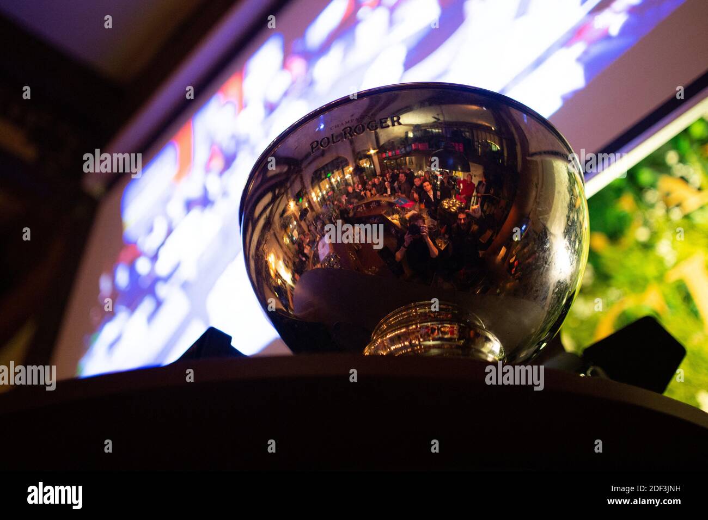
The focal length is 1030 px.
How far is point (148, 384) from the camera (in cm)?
94.7
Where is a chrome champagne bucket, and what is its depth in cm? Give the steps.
Location: (424, 238)
Opposite edges: (243, 227), (585, 224)
Apparent size = sqrt((585 - 243)^2 + (227 - 224)^2) = 342 px
True size ≈ 38.0 cm
Distance from the camera = focal length * true size / apparent size = 1030 * 38.0 / 342 = 114.4 cm
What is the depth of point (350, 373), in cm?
92.1
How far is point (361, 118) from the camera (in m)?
1.16
